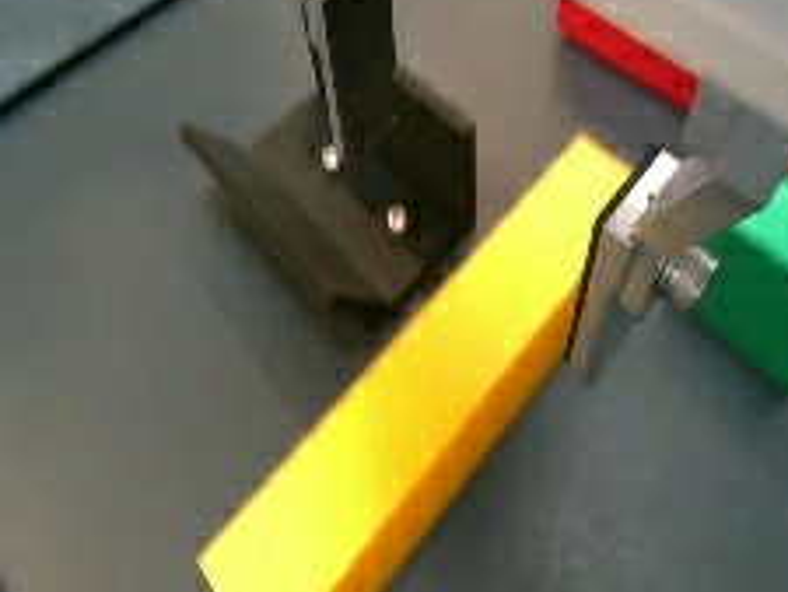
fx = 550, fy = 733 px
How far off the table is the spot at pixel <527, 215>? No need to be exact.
0.04 m.

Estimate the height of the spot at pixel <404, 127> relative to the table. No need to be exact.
0.03 m.

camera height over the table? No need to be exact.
0.21 m.

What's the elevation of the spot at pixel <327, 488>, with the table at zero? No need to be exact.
0.04 m.

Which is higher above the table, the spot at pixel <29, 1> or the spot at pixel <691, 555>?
The spot at pixel <29, 1>.

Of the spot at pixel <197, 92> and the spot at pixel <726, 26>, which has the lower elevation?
The spot at pixel <197, 92>.

